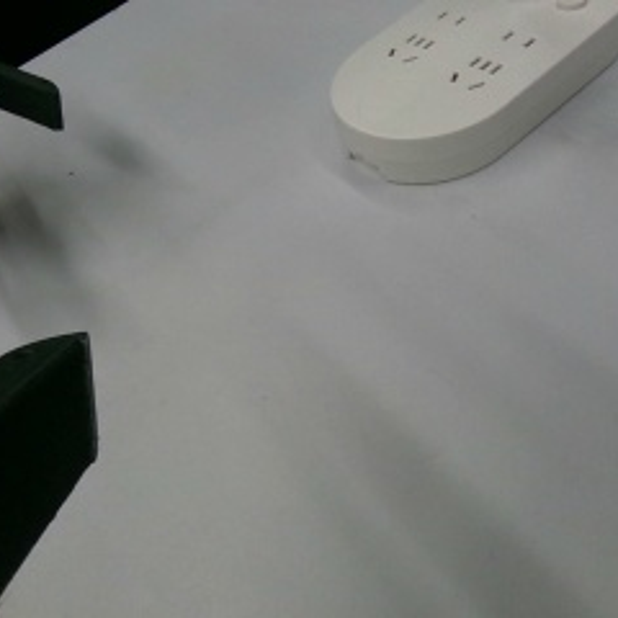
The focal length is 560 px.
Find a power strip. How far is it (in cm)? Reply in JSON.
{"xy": [446, 88], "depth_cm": 26.8}
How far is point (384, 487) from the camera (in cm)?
20.1
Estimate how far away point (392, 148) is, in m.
0.264
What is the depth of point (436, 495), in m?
0.195
